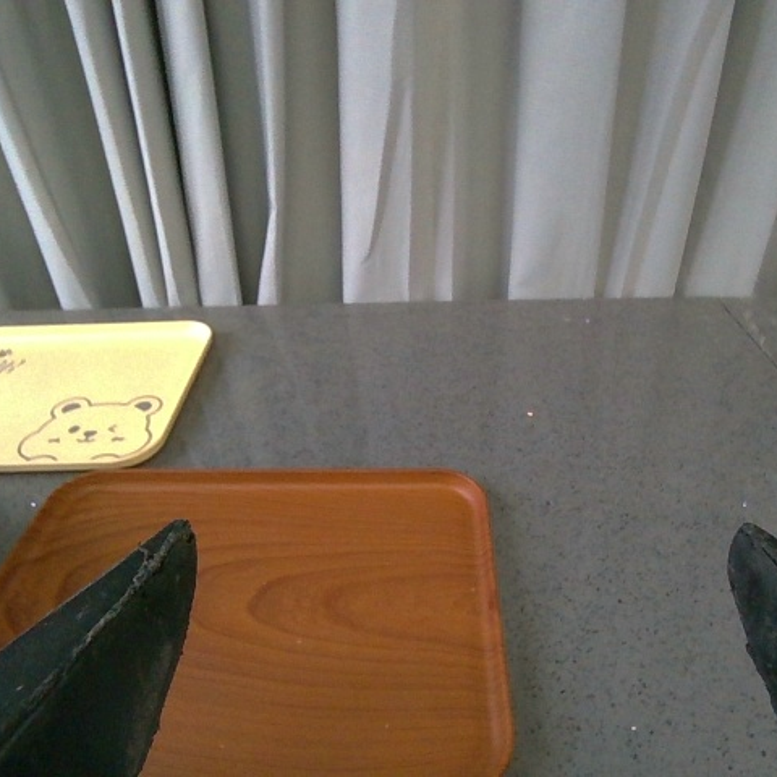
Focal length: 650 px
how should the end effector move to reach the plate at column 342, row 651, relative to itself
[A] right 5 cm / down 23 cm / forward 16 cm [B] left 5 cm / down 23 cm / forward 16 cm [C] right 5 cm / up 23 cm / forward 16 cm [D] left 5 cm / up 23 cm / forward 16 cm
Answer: [B] left 5 cm / down 23 cm / forward 16 cm
